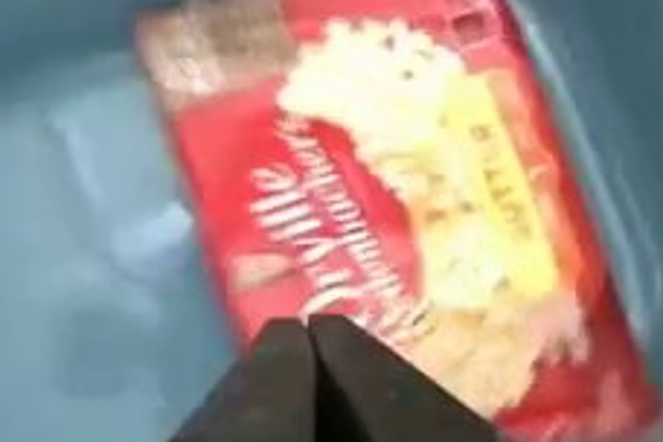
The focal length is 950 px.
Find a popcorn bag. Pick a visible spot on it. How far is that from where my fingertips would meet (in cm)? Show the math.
Where the fingertips would meet: at (297, 352), depth ~ 10.9 cm
Popcorn bag: at (350, 88), depth ~ 26.2 cm
Forward = object depth - fingertip depth = 26.2 - 10.9 = 15.3 cm
Right of the fingertips ~ 2.9 cm
Down from the fingertips ~ -4.7 cm
Straight-line distance = sqrt(forward**2 + right**2 + down**2) = sqrt(15.3**2 + 2.9**2 + (-4.7)**2) = 16.3 cm
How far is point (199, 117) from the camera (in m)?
0.26
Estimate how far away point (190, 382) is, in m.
0.27
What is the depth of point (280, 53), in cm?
26.3
